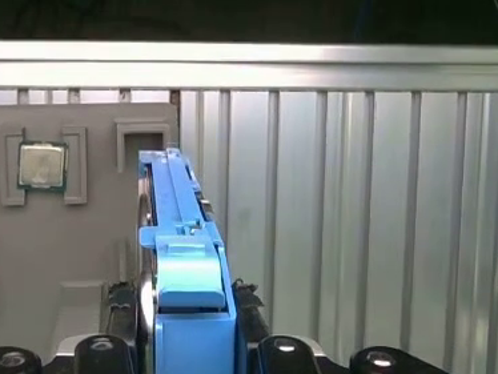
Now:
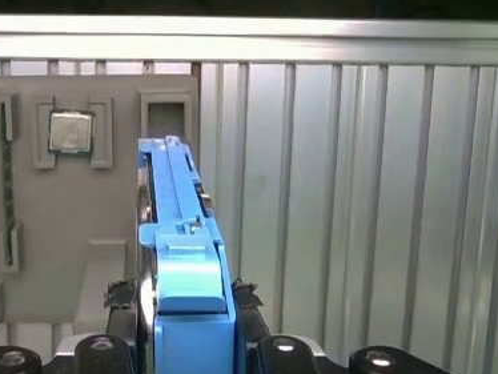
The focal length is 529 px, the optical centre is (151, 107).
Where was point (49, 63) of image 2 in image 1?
[19, 91]
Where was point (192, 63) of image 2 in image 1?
[171, 91]
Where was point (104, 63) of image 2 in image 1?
[78, 91]
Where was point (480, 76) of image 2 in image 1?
[467, 102]
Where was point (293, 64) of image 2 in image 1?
[277, 91]
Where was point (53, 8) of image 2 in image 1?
[29, 39]
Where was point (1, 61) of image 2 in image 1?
out of view
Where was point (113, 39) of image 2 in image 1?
[88, 66]
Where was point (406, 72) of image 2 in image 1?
[393, 99]
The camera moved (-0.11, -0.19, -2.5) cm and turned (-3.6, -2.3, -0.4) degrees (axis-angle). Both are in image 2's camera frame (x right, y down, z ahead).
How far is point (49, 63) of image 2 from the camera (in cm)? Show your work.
In image 1: (19, 91)
Lens distortion: small
Without the rotation = (19, 91) rotated by (3.6, 2.3, 0.4) degrees = (41, 57)
Shift in x = 41 - 49 = -8 px, too small to triangulate
Depth by eye: about 43.8 cm
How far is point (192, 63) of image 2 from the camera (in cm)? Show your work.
In image 1: (171, 91)
Lens distortion: small
Without the rotation = (171, 91) rotated by (3.6, 2.3, 0.4) degrees = (193, 58)
Shift in y = 58 - 63 = -5 px, too small to triangulate
Depth by eye: about 44.0 cm
